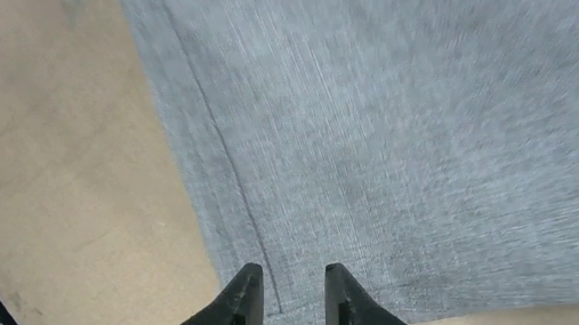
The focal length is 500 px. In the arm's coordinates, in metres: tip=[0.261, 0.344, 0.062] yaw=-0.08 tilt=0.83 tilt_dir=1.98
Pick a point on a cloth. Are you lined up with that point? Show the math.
Cloth: at (465, 111)
Going straight down, the gripper lands at: (353, 238)
Gap right in the picture ≈ 0.039 m
Gap up in the picture ≈ 0.048 m
Picture right, in the arm's axes = (cos(yaw), sin(yaw)) = (cos(-0.08), sin(-0.08)) = (0.997, -0.080)
Picture up, in the arm's axes = (-sin(yaw), cos(yaw)) = (0.080, 0.997)
Move = gap right × picture right + gap up × picture up = 0.039 × (0.997, -0.080) + 0.048 × (0.080, 0.997) = (0.043, 0.045) m
New position = tip + move = (0.261, 0.344) + (0.043, 0.045) = (0.304, 0.389) m
Distance to move = √(0.043² + 0.045²) = 0.062 m
Lined up (within 0.02 m)? 0.062 ≥ 0.02, so no
